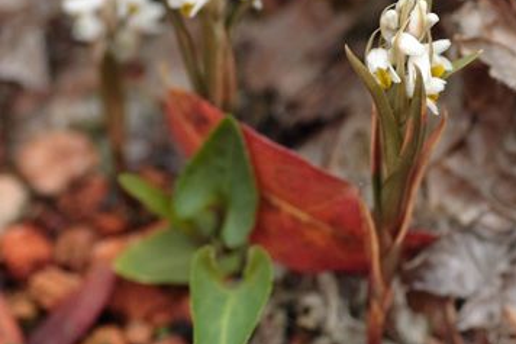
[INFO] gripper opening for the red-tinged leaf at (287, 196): 17 mm
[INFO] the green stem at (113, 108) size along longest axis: 25 mm
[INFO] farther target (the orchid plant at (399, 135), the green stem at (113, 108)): the green stem
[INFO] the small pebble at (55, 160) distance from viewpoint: 391 mm
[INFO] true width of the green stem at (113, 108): 4 mm
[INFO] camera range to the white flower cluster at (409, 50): 294 mm
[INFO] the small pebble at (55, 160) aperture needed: 12 mm
